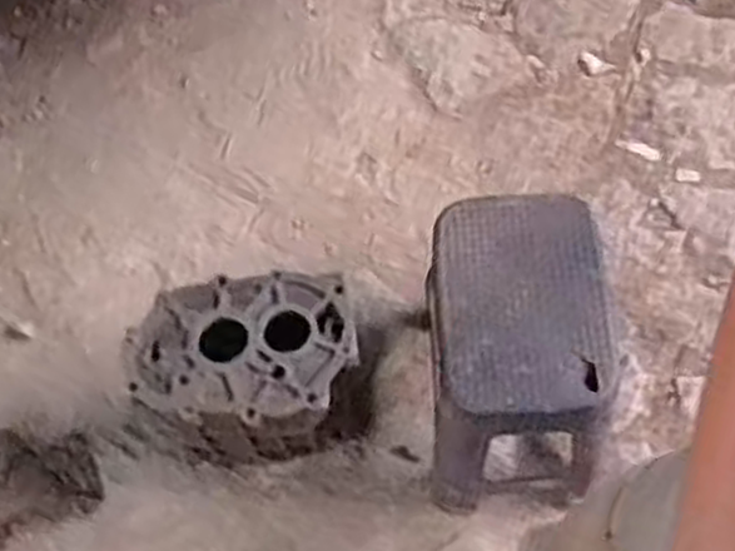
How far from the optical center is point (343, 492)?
55.47 inches

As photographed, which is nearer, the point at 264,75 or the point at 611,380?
the point at 611,380

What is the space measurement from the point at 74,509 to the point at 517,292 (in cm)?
69.4

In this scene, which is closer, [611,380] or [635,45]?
[611,380]

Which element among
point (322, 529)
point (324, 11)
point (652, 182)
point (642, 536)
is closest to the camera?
point (642, 536)

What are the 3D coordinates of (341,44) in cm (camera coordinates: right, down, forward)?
(-4.6, -40.7, 174.4)

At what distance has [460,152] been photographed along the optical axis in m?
1.645

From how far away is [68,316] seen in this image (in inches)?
60.75

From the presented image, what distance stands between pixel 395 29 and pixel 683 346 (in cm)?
74.8

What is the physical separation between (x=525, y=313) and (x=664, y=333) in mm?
420

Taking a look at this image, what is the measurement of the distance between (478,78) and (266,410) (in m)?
0.776

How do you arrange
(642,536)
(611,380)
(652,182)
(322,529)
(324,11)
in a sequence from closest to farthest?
(642,536) < (611,380) < (322,529) < (652,182) < (324,11)

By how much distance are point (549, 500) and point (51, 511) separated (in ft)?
2.251

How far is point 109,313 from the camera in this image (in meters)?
1.542

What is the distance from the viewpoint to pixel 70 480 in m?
1.396

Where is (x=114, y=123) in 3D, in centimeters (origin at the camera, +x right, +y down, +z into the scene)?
(-43.2, -26.0, 170.1)

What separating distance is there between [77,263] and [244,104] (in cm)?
38.8

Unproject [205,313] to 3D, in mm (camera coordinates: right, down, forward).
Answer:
(-201, 48, 1237)

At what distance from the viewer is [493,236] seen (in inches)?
47.04

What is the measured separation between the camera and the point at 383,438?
4.667 ft

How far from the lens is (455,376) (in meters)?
1.107

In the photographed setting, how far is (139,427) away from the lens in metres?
1.445
